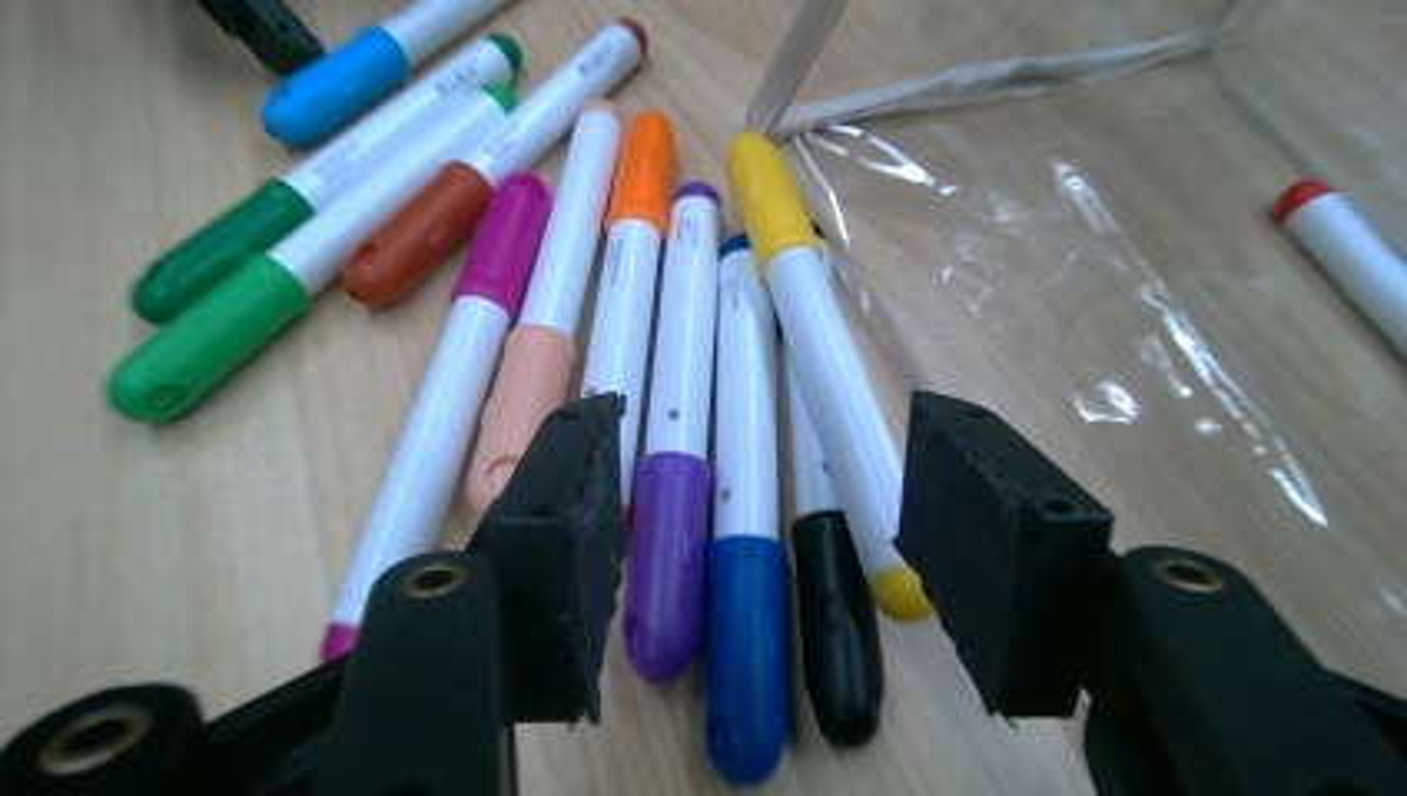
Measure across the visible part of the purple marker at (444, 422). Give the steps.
Real span ≈ 1.4 cm
Opposite edges: (412, 410), (471, 433)
Span in pixels = √((471 − 412)² + (433 − 410)²) = 63 px
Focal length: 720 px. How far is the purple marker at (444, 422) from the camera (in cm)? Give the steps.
Distance from the camera = focal length × real span ÷ span in pixels = 720 × 1.4 ÷ 63 = 16.0 cm
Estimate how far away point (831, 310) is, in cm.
17.1
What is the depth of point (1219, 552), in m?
0.18
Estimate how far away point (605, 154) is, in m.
0.21
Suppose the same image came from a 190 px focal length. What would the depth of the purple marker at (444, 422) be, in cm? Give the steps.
Distance from the camera = focal length × real span ÷ span in pixels = 190 × 1.4 ÷ 63 = 4.2 cm
